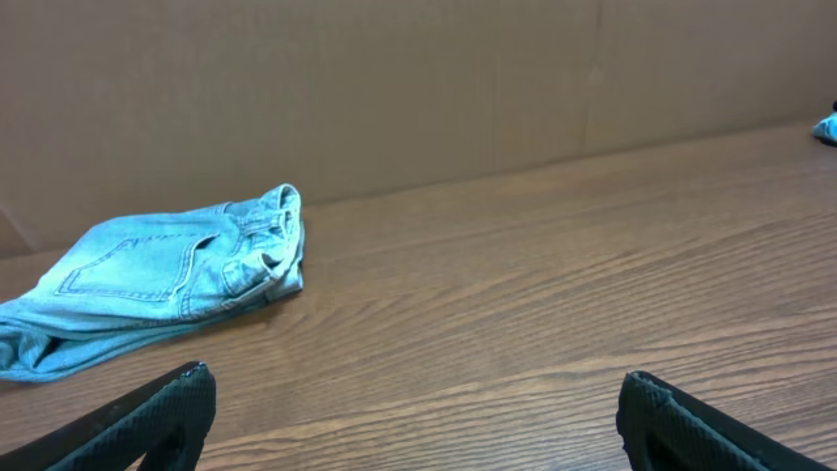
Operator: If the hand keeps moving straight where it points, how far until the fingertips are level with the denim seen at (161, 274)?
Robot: 28.9 centimetres
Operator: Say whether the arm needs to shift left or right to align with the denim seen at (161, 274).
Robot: Left
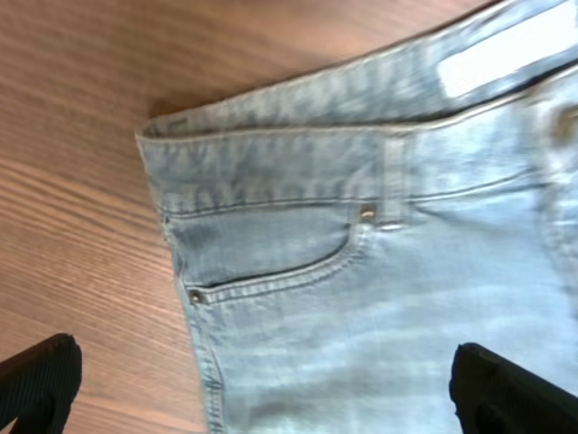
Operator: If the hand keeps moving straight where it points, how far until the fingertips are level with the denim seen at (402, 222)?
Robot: 11.9 centimetres
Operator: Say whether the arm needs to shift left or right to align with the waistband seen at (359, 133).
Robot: Right
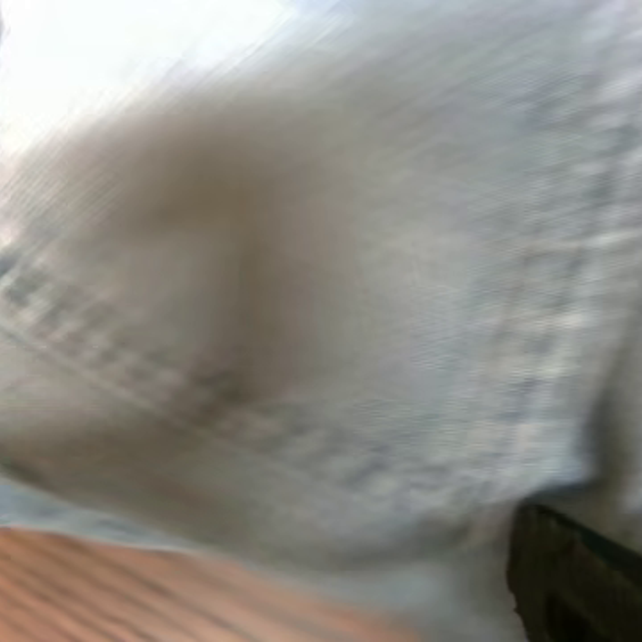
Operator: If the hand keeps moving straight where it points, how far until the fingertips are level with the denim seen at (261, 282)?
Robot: 4.8 centimetres
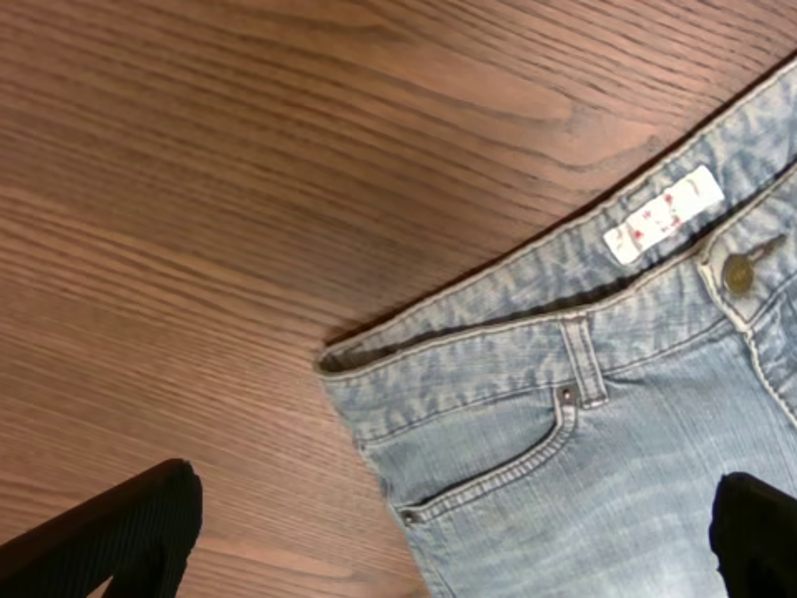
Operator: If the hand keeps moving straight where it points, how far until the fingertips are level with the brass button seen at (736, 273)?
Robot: 15.8 centimetres
